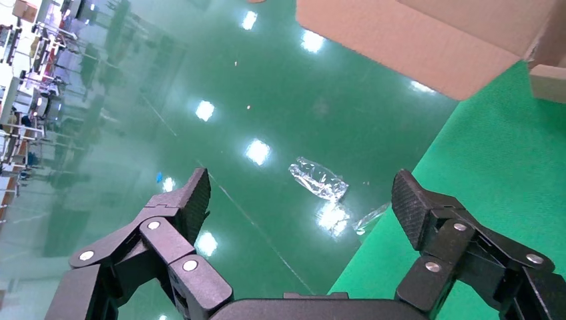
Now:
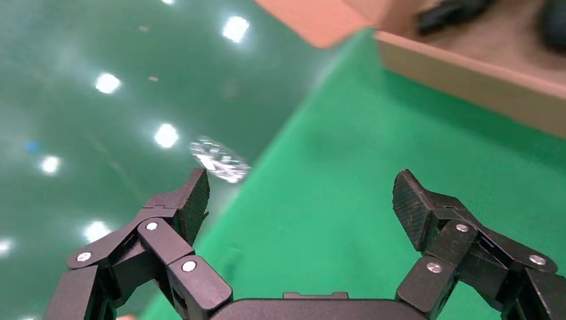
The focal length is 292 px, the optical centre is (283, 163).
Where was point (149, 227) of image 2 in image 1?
on the gripper
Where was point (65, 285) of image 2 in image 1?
on the gripper
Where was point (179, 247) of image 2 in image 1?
on the gripper
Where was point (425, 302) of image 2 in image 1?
on the gripper
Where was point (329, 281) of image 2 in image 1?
out of view
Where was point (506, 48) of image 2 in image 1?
out of view
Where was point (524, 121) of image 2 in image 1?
out of view
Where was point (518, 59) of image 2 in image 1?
out of view
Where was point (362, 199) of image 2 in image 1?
hidden
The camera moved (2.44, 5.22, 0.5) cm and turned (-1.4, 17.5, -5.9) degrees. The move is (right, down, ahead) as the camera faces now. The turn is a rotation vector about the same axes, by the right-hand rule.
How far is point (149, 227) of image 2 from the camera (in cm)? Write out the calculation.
Match in image 1: it moves with the camera, so can't triangulate
Depth by eye ≈ 10.3 cm
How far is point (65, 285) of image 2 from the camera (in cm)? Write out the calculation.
Match in image 1: it moves with the camera, so can't triangulate
Depth by eye ≈ 7.9 cm
